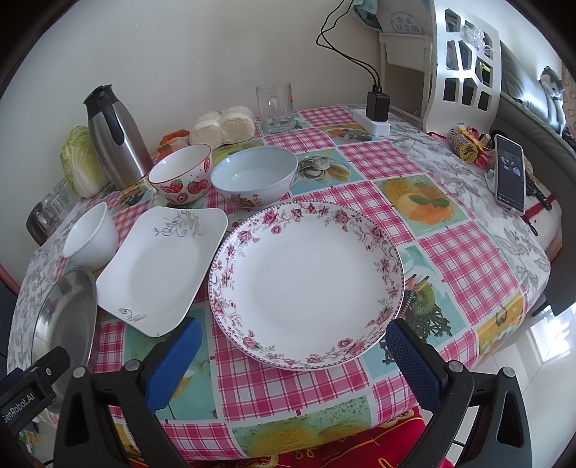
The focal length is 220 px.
The real-world distance between point (189, 321) and the floral plate at (306, 284) is approximately one hundred thirty-five millimetres.
The scene depth at the floral plate at (306, 284) is two hundred thirteen millimetres.
Seen from the camera, of point (125, 225) and point (189, 321) the further one is point (125, 225).
Point (315, 401) lies at roughly one hundred forty-seven millimetres from the camera.
